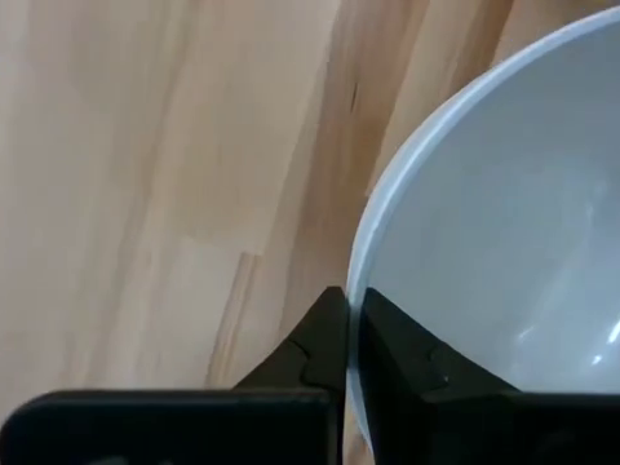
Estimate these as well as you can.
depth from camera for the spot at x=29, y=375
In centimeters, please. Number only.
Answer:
22.5
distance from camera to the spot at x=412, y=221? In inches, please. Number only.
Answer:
4.5
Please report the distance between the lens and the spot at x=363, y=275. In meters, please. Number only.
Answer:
0.096
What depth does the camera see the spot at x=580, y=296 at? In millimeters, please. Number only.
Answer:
137
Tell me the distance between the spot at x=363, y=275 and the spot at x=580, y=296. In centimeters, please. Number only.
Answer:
8.9
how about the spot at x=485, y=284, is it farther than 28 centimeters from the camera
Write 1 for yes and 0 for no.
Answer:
0
